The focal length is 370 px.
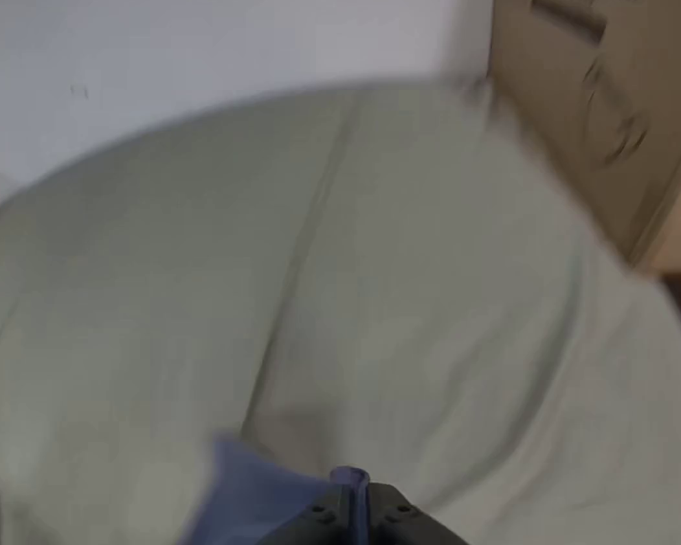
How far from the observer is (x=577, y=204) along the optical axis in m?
0.424

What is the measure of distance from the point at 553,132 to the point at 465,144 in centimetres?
14.0

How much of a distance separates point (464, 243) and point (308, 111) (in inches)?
17.45

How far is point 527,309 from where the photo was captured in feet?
1.068

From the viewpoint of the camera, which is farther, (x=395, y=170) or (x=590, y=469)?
(x=395, y=170)

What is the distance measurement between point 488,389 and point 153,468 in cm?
30.3

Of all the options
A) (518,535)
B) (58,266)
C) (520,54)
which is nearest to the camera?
(518,535)

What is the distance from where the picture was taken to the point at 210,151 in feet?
2.045

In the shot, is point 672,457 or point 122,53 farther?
point 122,53

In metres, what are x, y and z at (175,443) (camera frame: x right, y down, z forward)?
(-0.150, 0.146, 0.281)

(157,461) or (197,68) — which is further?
(197,68)

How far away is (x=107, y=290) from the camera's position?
1.399 feet

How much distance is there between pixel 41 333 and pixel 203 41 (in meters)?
0.634

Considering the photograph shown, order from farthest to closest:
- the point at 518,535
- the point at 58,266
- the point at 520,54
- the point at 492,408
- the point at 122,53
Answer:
the point at 122,53 → the point at 520,54 → the point at 58,266 → the point at 492,408 → the point at 518,535

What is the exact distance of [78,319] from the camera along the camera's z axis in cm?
40.3

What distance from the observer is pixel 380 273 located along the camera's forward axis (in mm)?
376

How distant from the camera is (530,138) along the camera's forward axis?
1.779 feet

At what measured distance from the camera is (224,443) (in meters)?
0.272

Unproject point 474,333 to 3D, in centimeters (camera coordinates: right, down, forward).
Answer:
(12.2, 5.3, 31.6)

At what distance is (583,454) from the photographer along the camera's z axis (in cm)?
22.8

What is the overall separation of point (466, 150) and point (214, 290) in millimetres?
404

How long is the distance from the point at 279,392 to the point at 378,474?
0.111 meters

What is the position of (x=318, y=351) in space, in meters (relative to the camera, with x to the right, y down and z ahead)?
(-0.020, 0.071, 0.325)
